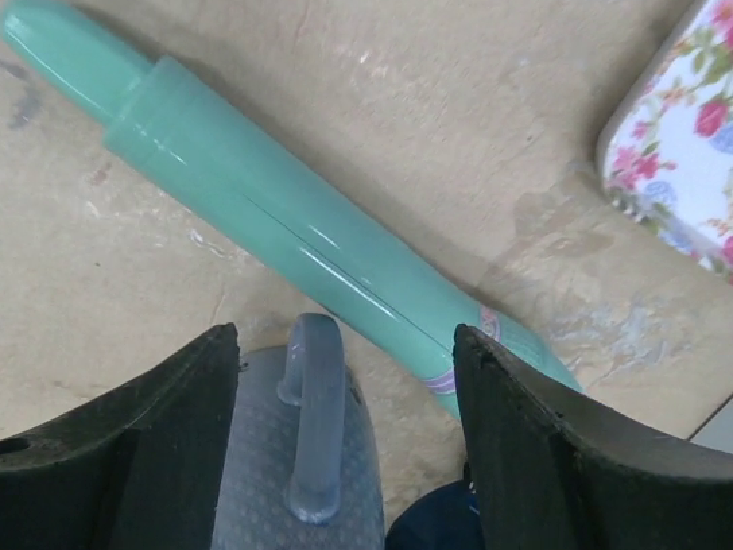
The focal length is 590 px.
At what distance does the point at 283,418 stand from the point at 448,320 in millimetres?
64

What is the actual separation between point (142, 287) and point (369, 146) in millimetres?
94

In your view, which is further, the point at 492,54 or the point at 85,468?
the point at 492,54

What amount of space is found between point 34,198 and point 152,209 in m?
0.037

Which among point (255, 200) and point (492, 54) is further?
point (492, 54)

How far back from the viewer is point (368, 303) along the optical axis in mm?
188

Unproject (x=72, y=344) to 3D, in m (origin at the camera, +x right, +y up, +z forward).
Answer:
(-0.107, -0.025, 0.209)

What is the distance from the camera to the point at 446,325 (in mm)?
197

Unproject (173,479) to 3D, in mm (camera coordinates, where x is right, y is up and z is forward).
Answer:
(-31, -33, 94)

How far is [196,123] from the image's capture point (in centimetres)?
15.6

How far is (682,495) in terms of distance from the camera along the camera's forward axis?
0.160ft

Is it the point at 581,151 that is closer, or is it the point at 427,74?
the point at 427,74

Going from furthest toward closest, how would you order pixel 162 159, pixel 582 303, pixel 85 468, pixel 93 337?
1. pixel 582 303
2. pixel 93 337
3. pixel 162 159
4. pixel 85 468

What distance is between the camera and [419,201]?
0.213 metres

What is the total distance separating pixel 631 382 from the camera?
0.281m

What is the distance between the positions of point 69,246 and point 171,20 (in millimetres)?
81

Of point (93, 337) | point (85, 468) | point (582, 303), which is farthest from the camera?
point (582, 303)

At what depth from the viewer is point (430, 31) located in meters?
0.186

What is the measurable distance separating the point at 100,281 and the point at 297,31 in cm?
10.7

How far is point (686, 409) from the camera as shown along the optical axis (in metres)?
0.299

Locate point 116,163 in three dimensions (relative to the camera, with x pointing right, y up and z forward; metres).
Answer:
(-0.080, 0.036, 0.184)

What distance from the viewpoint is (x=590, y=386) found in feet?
0.908
